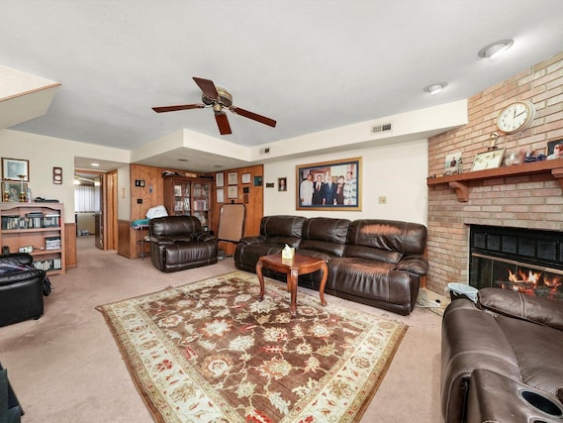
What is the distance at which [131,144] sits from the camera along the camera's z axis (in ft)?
14.4

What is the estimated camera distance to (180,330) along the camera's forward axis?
2.09 m

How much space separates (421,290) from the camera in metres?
3.08

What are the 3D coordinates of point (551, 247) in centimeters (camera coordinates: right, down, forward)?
(244, 32, 214)

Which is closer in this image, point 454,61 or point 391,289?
point 454,61

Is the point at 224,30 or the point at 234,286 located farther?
the point at 234,286

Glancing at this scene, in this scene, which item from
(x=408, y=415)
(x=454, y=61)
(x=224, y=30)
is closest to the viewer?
(x=408, y=415)

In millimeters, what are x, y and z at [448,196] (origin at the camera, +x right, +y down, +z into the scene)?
(2097, -186, 2940)

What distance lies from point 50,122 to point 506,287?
605 cm

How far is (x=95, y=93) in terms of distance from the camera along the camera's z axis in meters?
2.42

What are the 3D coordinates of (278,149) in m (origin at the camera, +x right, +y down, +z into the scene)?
(-0.06, -1.18, 4.35)

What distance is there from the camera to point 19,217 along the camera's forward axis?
3.45 metres

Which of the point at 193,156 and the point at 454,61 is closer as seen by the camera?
the point at 454,61

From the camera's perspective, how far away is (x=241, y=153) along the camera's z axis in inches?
183

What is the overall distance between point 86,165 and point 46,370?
4994 mm

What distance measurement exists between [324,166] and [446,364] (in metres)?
3.46

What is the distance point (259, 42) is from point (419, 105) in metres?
2.12

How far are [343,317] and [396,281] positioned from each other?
0.68 metres

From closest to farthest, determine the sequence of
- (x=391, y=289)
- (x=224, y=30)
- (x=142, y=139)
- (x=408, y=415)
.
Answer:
(x=408, y=415) → (x=224, y=30) → (x=391, y=289) → (x=142, y=139)

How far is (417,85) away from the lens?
2350 millimetres

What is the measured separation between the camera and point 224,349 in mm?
1833

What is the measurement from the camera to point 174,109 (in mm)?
2093

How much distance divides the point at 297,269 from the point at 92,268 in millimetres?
3940
